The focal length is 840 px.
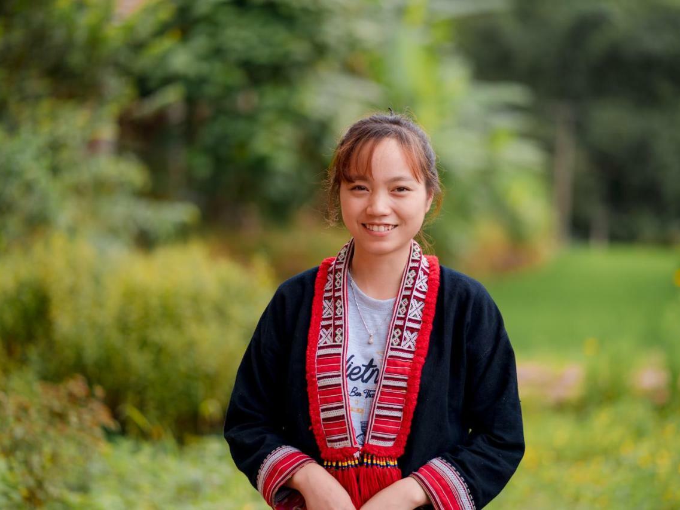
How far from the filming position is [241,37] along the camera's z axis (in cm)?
1005

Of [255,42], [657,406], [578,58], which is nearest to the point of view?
[657,406]

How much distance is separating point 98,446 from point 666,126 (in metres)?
31.9

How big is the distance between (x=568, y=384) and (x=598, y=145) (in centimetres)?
2738

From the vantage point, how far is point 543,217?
19.3 meters

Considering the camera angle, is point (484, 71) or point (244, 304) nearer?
point (244, 304)

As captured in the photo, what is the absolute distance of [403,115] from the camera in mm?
2032

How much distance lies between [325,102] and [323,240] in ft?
7.70

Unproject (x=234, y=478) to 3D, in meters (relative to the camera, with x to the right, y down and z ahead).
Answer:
(-0.57, 1.20, 4.49)

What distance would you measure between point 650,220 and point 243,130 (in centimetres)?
2640

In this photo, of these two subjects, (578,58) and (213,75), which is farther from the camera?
(578,58)

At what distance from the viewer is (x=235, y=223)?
40.2 ft

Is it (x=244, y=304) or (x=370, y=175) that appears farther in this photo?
(x=244, y=304)

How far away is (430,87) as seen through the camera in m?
13.1

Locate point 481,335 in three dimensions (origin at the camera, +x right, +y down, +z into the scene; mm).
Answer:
(317, 182, 1877)

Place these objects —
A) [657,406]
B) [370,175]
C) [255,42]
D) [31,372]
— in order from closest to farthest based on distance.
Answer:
[370,175] → [31,372] → [657,406] → [255,42]

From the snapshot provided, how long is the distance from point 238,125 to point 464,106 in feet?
19.3

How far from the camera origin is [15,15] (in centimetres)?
621

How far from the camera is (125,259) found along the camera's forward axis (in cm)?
601

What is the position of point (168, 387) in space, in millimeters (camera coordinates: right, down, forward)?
(-1033, 798, 5063)

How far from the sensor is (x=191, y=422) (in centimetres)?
529

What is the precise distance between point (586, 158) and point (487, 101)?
1669 centimetres

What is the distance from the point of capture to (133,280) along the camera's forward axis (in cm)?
531
